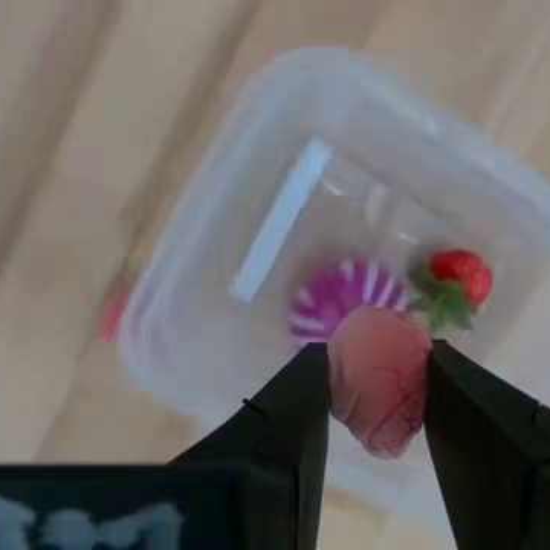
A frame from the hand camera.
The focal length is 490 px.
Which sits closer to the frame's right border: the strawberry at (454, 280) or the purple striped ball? the strawberry
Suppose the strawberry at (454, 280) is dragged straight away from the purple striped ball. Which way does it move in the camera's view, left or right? right
